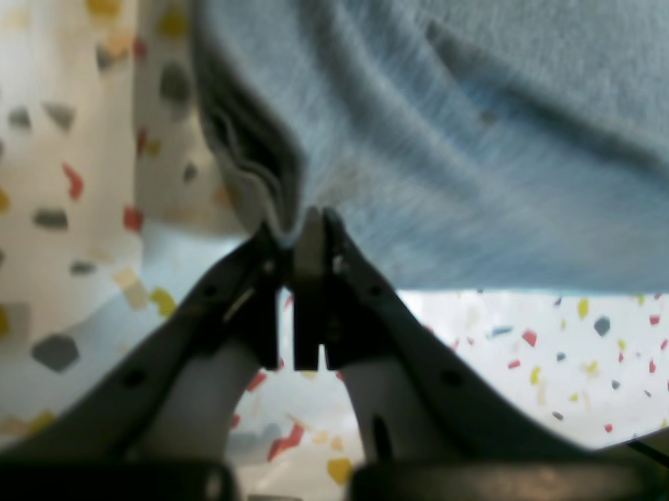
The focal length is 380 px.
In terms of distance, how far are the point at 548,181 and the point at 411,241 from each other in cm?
8.9

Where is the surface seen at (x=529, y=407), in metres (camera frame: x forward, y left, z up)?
(0.238, -0.116, -0.094)

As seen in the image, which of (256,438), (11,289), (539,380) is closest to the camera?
(11,289)

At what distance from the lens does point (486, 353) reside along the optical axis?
22.1 cm

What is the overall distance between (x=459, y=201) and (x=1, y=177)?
17.7 cm

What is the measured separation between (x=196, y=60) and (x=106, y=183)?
0.055m

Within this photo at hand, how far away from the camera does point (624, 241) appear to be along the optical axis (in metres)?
0.234

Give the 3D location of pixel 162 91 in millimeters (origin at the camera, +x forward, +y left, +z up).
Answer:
(135, 64, 59)

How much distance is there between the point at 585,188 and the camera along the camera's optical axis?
21.4cm

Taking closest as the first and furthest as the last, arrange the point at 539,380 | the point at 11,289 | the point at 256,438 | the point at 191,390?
1. the point at 191,390
2. the point at 11,289
3. the point at 256,438
4. the point at 539,380

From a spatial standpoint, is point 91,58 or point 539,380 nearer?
point 91,58

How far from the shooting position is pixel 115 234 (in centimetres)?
13.2

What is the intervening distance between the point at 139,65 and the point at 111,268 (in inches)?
2.94

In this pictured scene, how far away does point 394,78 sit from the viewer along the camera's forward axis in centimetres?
15.4

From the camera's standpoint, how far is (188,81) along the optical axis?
0.453ft

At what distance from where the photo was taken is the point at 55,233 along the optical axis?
4.86 inches

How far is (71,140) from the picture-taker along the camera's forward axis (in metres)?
0.123

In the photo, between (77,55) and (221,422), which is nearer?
(221,422)

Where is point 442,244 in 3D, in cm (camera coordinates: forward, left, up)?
(17.6, -4.8, 0.3)

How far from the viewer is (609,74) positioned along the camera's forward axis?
206 millimetres

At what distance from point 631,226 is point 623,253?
1.6 cm

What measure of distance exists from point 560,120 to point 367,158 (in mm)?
107
